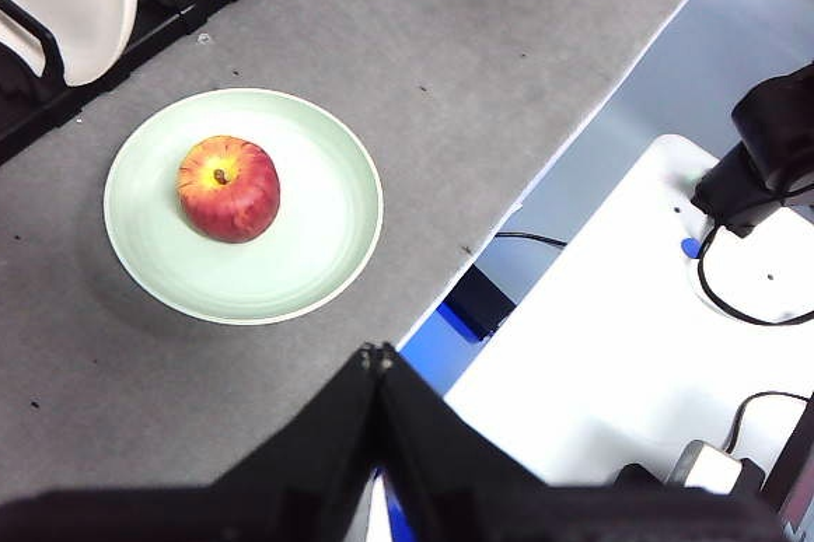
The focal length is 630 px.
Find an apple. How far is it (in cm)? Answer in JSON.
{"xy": [227, 182], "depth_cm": 42.8}
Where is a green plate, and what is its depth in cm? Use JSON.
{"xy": [273, 278], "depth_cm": 46.4}
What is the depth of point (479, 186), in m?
0.53
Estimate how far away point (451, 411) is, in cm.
9.9
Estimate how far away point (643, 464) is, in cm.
45.0
